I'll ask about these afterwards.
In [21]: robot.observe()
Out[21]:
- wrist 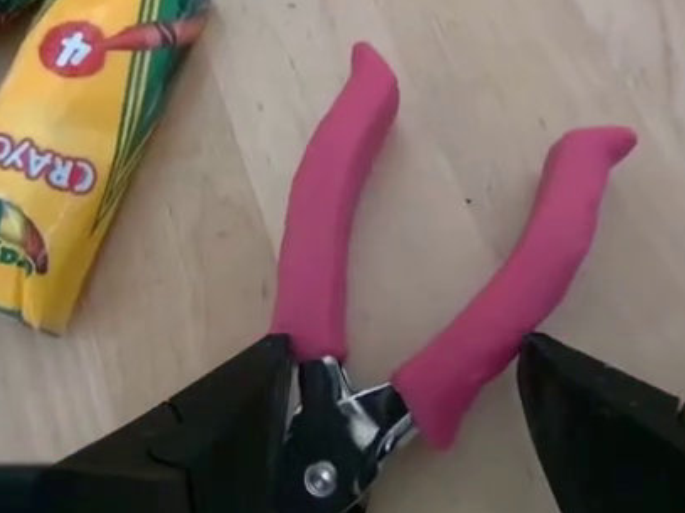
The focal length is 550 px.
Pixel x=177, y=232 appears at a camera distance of 0.117 metres.
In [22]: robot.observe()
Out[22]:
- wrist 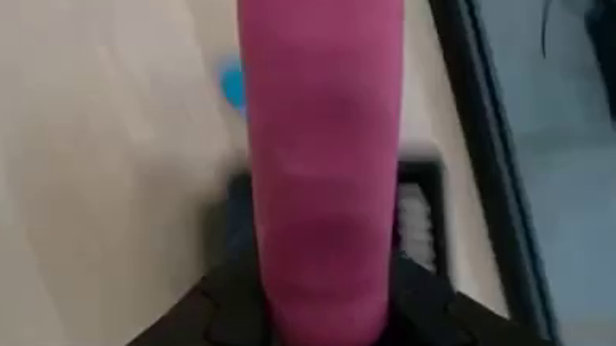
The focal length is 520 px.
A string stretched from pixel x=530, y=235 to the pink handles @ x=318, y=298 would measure 0.320 metres.
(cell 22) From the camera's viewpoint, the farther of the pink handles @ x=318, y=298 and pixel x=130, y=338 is pixel x=130, y=338.
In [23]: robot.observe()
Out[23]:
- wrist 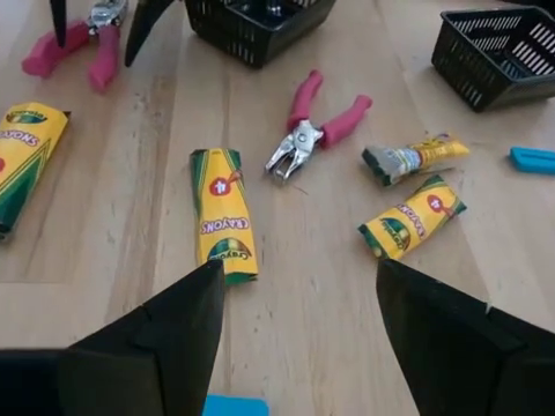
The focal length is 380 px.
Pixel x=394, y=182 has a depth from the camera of 0.298 metres.
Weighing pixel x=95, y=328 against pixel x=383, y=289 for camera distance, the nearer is pixel x=383, y=289.
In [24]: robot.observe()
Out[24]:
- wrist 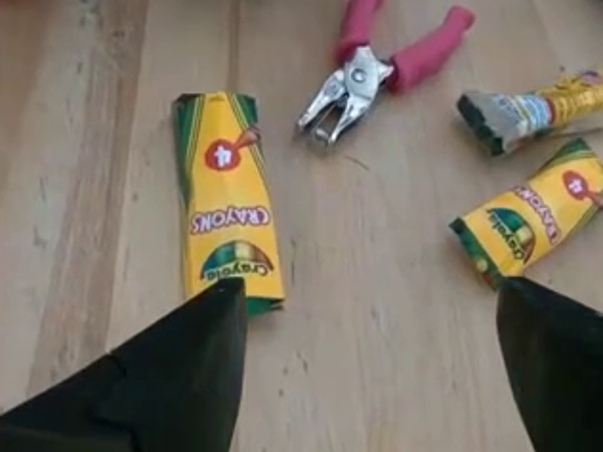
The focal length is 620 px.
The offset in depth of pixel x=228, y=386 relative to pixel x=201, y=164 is -0.158 metres.
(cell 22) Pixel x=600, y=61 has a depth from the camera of 2.200 metres.
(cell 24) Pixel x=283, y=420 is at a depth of 0.224 metres.
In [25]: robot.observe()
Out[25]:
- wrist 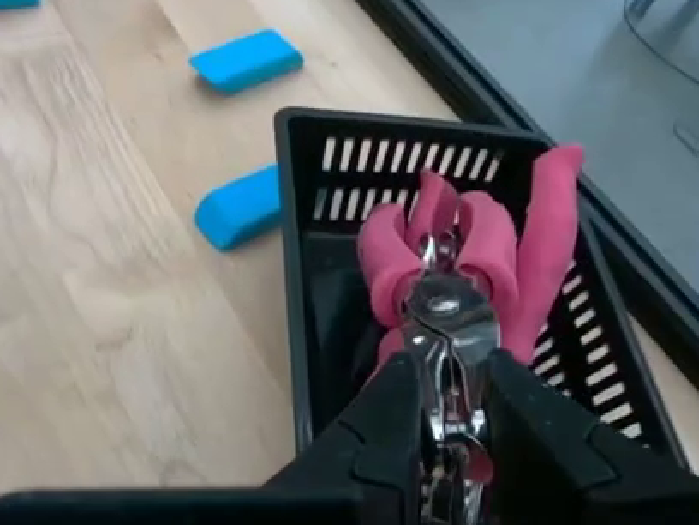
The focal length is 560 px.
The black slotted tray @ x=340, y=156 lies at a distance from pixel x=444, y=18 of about 1.978 metres.
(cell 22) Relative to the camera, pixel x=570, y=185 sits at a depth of 2.050 metres.
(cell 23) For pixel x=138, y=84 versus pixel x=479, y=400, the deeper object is pixel x=138, y=84.
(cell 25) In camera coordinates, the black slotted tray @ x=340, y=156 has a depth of 0.208 metres.
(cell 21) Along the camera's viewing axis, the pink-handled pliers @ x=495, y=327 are 0.087 metres out.
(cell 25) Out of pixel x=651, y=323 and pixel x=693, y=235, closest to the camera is pixel x=651, y=323.
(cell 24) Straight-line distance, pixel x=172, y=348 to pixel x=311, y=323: 0.170 metres.
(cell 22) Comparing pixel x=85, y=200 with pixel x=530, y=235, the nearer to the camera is pixel x=85, y=200.
